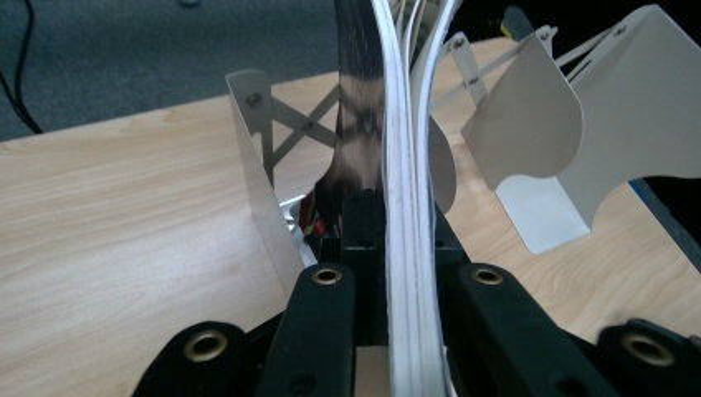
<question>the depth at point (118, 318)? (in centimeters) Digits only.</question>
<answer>27.5</answer>
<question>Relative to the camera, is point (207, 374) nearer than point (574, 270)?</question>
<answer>Yes</answer>
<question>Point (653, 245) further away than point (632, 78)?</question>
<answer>Yes</answer>
